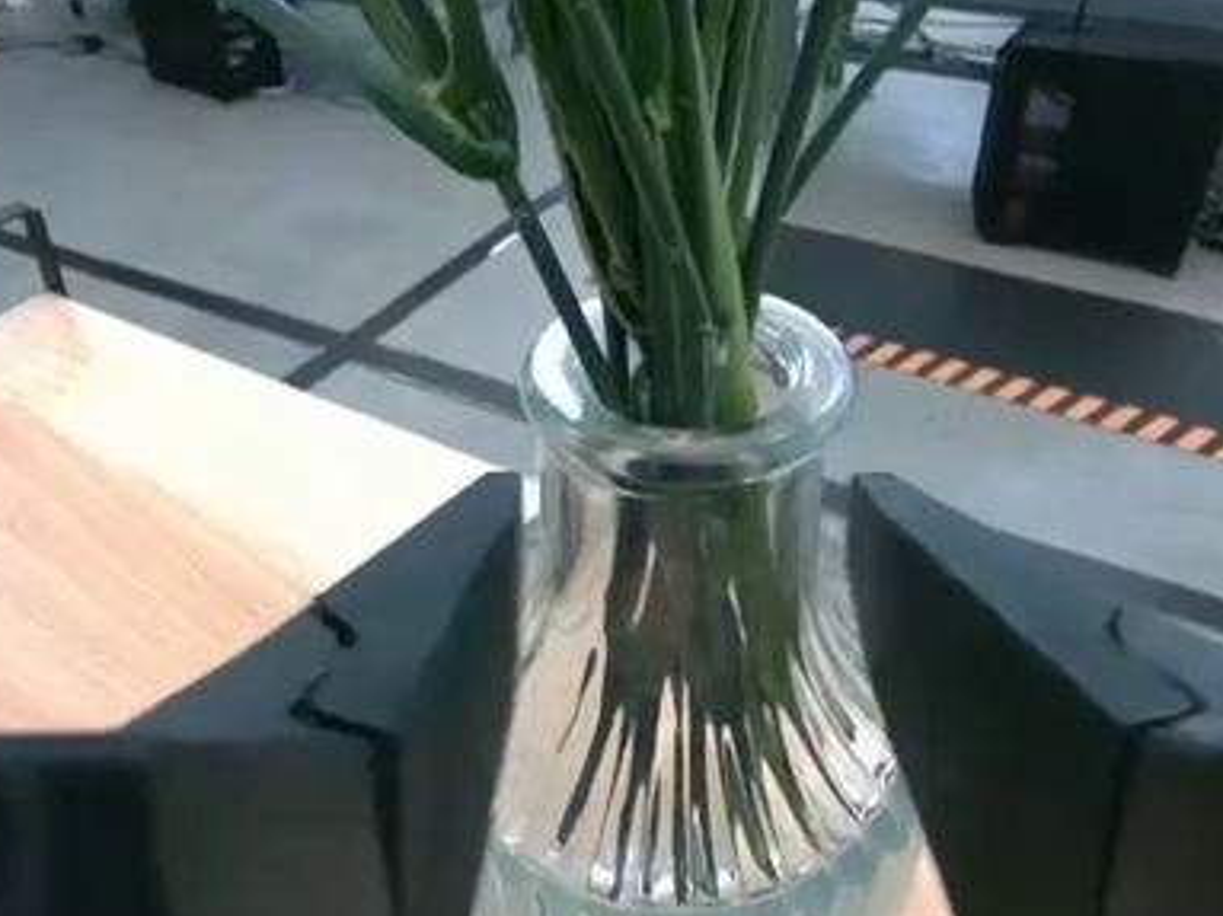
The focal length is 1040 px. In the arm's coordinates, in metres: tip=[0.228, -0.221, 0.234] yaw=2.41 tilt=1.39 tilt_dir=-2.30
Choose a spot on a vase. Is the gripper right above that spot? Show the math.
Vase: pixel (704, 809)
Spot straight below the gripper: (711, 529)
Offset right in the picture ≈ -0.002 m
Offset up in the picture ≈ -0.018 m
Picture right, in the arm's axes = (cos(yaw), sin(yaw)) = (cos(2.41), sin(2.41)) = (-0.744, 0.668)
Picture up, in the arm's axes = (-sin(yaw), cos(yaw)) = (-0.668, -0.744)
Move = offset right × picture right + offset up × picture up = -0.002 × (-0.744, 0.668) + (-0.018) × (-0.668, -0.744) = (0.014, 0.012) m
Goal = tip + move = (0.228, -0.221) + (0.014, 0.012) = (0.242, -0.209) m
Length of the move = √(0.014² + 0.012²) = 0.018 m
Lined up (within 0.02 m)? 0.018 < 0.02, so yes
